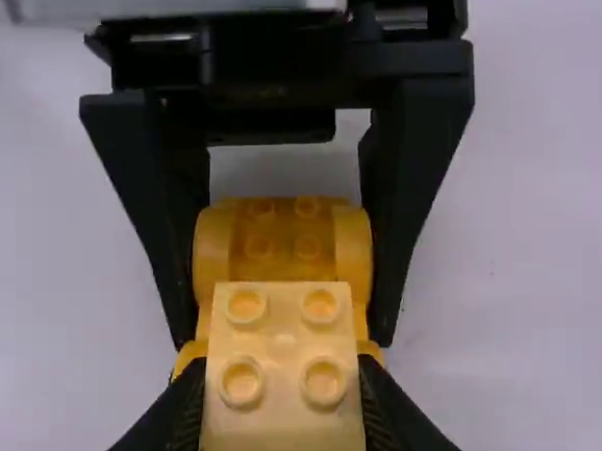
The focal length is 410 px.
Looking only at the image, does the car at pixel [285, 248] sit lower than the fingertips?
No.

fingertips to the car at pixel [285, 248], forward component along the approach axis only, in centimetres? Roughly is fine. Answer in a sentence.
In the pointing direction, the distance still to close between the jaws and the car at pixel [285, 248] is 4 centimetres.

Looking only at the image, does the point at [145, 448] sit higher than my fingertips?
No.

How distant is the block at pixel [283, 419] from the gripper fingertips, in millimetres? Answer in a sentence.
The gap from the gripper tips to the block at pixel [283, 419] is around 15 millimetres.

